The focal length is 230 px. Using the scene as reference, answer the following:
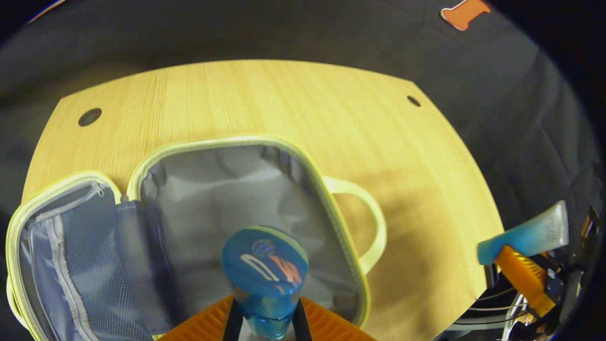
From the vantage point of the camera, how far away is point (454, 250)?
304mm

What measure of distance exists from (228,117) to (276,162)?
136 mm

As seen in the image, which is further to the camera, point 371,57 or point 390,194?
point 371,57

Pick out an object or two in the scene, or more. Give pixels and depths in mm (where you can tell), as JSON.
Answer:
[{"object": "blue bottle", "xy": [264, 276], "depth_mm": 80}, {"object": "tube", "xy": [526, 237]}, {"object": "small pale-yellow suitcase", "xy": [235, 180], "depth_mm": 304}]

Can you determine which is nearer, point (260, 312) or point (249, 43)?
point (260, 312)

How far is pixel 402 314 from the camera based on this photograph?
0.737ft

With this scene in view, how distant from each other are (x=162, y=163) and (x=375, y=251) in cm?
30.4

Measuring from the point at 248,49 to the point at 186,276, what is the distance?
1.735ft

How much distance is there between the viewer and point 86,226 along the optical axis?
0.537ft

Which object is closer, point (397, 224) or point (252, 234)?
point (252, 234)

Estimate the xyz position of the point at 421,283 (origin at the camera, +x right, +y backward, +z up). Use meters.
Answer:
(0.186, -0.258, -0.176)

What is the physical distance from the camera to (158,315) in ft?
0.418

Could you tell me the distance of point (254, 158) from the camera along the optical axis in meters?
0.300

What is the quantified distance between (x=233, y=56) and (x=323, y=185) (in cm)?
42.9

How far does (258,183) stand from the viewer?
0.312 metres

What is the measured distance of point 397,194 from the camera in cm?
32.7

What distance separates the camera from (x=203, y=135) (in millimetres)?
325

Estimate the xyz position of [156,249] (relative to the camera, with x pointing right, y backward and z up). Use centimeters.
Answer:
(-15.5, -18.5, -9.2)
